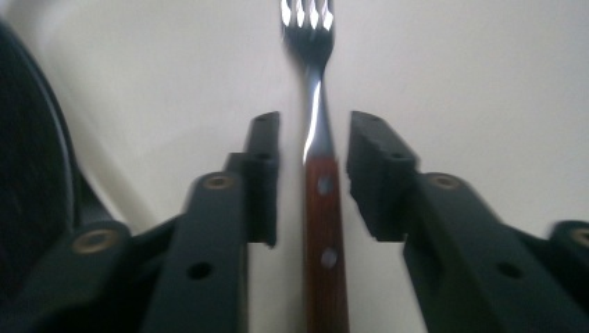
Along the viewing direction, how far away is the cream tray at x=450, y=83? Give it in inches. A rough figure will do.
6 in from the camera.
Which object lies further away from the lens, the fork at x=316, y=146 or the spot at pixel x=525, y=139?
The spot at pixel x=525, y=139 is the more distant one.
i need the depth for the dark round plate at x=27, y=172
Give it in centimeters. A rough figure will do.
Depth: 9 cm.
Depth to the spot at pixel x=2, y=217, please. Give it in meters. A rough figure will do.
It's about 0.09 m away.
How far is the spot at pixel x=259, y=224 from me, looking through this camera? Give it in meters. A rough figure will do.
0.09 m from the camera.
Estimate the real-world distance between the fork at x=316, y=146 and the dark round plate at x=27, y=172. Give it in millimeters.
Somewhere around 93 mm.
